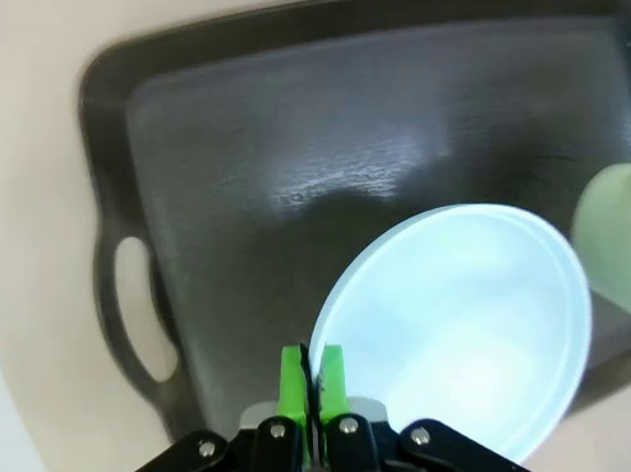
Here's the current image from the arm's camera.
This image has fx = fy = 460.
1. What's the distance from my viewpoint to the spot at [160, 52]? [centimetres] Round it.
23 centimetres
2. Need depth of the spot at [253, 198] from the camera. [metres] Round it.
0.24 metres
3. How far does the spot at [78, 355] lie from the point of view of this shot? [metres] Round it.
0.24 metres
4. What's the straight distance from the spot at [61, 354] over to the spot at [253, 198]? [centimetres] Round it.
15 centimetres
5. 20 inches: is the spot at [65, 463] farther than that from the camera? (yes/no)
No
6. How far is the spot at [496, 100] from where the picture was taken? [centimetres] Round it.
27 centimetres
